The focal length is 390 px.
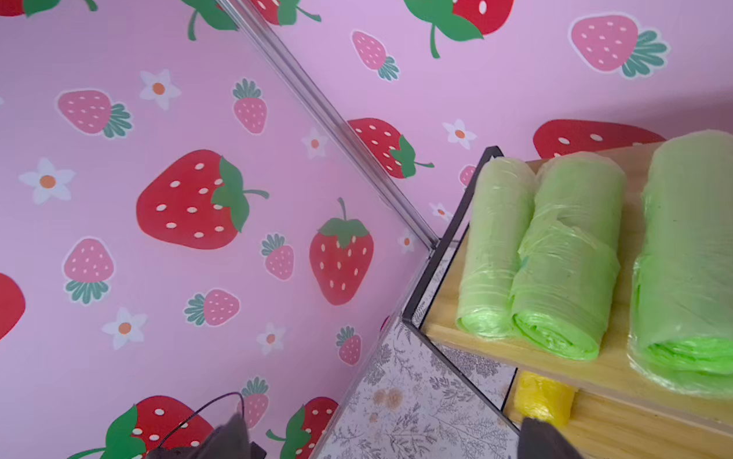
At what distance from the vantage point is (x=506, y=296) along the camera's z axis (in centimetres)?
26.8

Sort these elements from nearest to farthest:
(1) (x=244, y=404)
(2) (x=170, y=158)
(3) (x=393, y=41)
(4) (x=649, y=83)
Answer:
(4) (x=649, y=83)
(3) (x=393, y=41)
(2) (x=170, y=158)
(1) (x=244, y=404)

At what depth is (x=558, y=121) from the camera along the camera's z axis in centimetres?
52.8

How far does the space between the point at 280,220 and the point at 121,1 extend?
426 mm

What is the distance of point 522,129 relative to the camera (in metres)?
0.579

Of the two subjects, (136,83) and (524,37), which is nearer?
(524,37)

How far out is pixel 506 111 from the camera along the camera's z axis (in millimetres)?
570

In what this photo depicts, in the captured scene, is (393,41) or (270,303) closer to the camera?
(393,41)

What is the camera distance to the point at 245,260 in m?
0.772

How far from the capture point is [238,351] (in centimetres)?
77.6

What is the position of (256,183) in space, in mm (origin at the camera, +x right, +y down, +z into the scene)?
(-216, -86, 775)

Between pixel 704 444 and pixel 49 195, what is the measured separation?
0.836 meters

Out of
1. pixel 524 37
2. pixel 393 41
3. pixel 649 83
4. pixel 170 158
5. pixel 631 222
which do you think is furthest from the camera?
pixel 170 158

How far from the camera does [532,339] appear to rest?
0.854 feet

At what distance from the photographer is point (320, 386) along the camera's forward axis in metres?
0.887

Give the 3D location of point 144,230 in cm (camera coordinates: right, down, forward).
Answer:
(-37.5, 0.2, 67.3)

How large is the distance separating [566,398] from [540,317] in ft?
0.644

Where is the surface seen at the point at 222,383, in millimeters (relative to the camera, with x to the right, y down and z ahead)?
(-277, 277, 764)

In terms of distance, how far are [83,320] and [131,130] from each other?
0.965 ft

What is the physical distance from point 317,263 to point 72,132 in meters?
0.475

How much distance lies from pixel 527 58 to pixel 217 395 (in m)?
0.749

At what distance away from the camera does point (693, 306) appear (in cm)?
18.4

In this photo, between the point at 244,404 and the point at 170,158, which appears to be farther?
the point at 244,404
